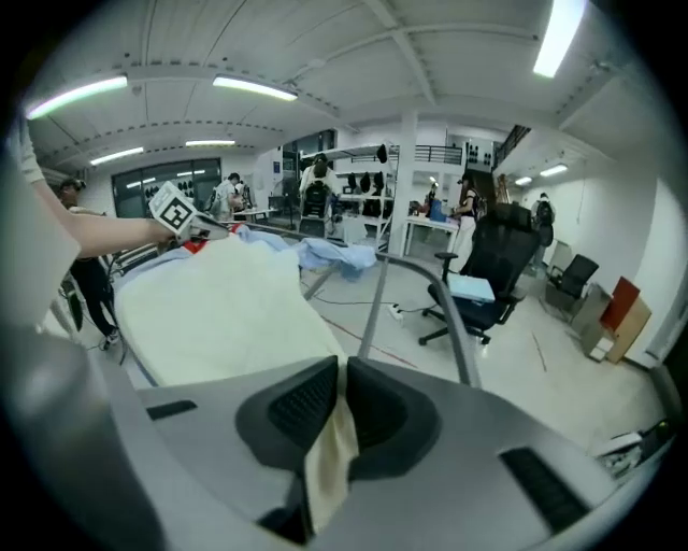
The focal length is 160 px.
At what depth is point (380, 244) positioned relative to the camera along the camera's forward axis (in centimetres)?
291.6

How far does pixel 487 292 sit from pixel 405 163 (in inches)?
101.51

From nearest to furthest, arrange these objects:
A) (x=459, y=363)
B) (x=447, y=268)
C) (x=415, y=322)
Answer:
(x=459, y=363)
(x=447, y=268)
(x=415, y=322)

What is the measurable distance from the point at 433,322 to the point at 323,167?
1.997m

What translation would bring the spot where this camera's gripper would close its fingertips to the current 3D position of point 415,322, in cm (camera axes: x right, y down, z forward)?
(64.2, 35.3, 128.8)

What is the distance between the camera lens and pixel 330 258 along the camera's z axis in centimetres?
39.9

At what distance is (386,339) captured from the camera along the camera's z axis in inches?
48.04

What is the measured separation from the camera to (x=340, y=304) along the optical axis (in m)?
1.623

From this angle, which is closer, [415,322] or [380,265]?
[415,322]

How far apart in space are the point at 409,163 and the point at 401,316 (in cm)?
262.6

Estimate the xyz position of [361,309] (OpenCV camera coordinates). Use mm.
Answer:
(149, 305, 1558)

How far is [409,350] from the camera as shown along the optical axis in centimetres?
112.0

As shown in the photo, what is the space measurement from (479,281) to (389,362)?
904 mm

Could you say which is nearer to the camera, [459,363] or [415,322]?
[459,363]

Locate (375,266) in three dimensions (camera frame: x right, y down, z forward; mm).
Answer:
(458, -188, 2502)

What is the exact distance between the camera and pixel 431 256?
9.374 feet

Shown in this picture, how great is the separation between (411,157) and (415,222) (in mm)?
1274

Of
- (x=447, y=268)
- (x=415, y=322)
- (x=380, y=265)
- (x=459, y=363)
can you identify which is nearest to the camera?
(x=459, y=363)

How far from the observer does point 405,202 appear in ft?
8.790

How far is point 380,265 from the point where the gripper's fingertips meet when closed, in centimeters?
252.6

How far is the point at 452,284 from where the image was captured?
40.52 inches

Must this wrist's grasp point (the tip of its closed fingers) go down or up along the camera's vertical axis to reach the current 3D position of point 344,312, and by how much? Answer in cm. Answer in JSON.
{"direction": "down", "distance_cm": 27.2}

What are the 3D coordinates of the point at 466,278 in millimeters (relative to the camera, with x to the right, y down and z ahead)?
(917, -1, 1074)

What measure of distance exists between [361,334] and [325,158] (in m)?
1.971

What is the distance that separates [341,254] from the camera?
387 millimetres
